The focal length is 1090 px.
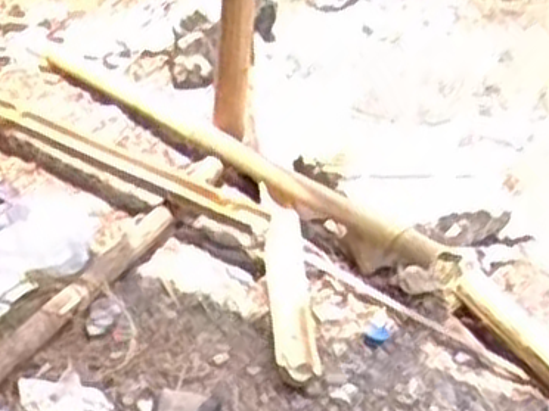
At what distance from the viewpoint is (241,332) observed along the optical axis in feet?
3.953

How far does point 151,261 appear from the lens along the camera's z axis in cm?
131.6

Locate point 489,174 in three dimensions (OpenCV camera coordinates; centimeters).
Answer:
(29.2, -4.2, 150.1)

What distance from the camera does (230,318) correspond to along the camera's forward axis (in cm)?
122.0

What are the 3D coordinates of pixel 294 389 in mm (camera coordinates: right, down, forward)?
(20, 190, 1130)

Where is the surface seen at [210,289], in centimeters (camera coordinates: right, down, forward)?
(-7.3, 9.6, 124.2)

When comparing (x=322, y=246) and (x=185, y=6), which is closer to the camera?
(x=322, y=246)

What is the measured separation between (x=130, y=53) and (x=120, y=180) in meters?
0.362

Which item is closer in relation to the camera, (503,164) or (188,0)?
(503,164)

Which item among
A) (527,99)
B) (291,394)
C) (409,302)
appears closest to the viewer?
(291,394)

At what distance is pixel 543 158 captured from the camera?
1.541 m

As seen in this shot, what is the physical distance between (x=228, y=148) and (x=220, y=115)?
0.046m

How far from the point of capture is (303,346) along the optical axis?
3.824 ft

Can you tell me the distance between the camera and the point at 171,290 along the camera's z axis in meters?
1.240

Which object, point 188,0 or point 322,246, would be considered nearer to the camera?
point 322,246

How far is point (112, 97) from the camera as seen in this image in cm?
155.9

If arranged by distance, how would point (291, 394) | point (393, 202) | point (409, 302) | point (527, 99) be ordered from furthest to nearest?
point (527, 99)
point (393, 202)
point (409, 302)
point (291, 394)

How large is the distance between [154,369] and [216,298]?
0.139 metres

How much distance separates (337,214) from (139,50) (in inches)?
20.80

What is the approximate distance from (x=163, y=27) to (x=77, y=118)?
267mm

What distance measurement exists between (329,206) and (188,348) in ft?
0.913

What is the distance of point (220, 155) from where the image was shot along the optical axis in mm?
1434

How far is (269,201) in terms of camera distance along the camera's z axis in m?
1.361
